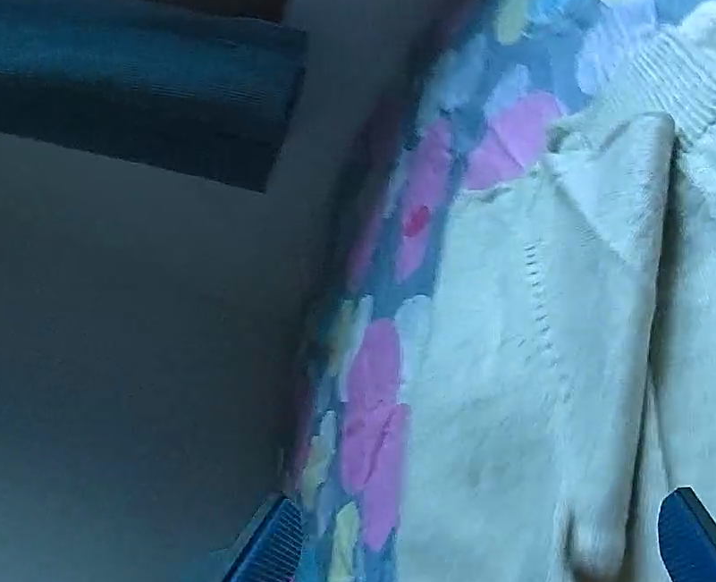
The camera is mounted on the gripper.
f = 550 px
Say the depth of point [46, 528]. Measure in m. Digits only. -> 1.005
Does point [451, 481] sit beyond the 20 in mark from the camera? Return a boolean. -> False
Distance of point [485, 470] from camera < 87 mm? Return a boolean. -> False
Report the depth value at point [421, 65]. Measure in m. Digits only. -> 0.695
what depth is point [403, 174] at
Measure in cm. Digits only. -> 63.4
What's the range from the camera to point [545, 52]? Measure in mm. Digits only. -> 353
